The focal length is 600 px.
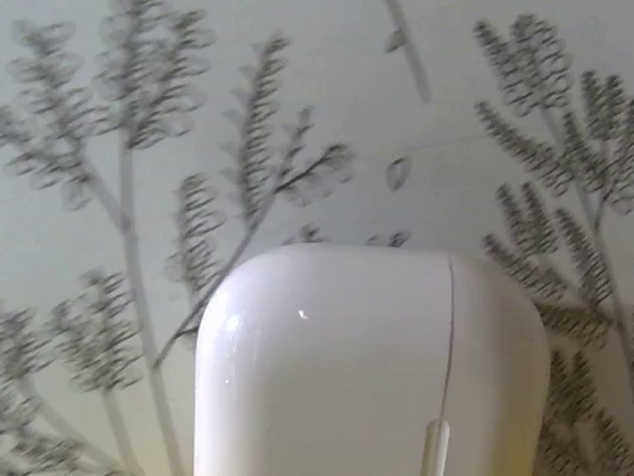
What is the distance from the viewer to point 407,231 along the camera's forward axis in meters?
0.086

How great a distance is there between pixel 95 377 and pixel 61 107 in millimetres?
40

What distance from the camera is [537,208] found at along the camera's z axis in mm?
85

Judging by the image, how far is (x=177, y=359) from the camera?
0.297 ft

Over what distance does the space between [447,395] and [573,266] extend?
3.5cm

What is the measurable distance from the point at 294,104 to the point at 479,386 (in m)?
0.045

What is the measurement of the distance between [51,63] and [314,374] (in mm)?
56

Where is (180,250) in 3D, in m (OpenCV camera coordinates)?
(-0.020, 0.002, 0.088)

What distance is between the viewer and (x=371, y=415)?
2.57 inches

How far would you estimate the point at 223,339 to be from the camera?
0.223 feet

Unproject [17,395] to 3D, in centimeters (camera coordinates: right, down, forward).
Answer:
(-4.7, 2.5, 9.2)

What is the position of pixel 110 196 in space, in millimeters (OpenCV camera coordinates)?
(-29, -6, 87)

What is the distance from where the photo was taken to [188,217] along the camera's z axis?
8.7 cm

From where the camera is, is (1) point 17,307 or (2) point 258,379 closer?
(2) point 258,379

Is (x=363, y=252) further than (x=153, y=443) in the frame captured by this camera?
No

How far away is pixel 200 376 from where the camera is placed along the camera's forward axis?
0.235 ft

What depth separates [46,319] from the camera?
0.090m

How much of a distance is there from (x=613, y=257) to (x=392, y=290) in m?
0.041

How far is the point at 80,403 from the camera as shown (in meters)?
0.092
